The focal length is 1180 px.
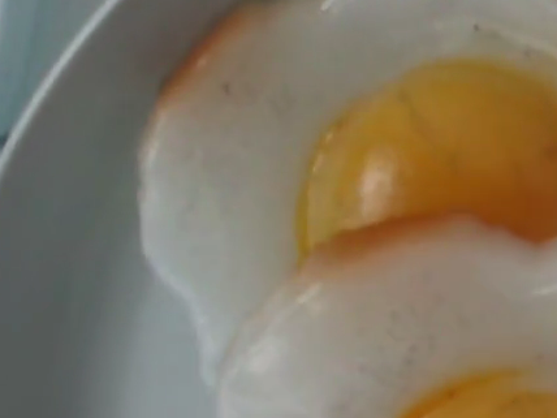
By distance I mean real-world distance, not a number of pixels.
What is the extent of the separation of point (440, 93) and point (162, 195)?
38 mm

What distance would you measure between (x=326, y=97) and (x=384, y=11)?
0.012 metres

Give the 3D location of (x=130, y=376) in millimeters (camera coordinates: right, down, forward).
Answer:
(-20, 23, 163)

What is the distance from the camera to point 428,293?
0.415ft

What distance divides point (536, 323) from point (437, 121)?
0.090 feet

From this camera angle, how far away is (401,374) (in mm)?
128

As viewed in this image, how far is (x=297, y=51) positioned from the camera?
143mm

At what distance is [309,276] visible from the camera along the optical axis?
131mm

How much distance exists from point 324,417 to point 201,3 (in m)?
0.051

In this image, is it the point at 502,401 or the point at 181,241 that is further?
the point at 181,241

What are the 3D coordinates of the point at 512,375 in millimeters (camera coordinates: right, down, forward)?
(25, 18, 125)

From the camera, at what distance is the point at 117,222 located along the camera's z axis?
156mm

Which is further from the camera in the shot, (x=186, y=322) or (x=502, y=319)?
(x=186, y=322)

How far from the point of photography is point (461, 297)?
0.126m

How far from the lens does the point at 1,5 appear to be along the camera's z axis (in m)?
0.159

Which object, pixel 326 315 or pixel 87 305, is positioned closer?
pixel 326 315

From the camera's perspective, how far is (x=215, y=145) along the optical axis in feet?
0.482

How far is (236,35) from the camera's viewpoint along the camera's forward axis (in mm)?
144

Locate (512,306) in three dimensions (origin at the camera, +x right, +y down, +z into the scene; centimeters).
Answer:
(2.5, 1.0, 12.4)

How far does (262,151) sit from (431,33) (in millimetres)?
25
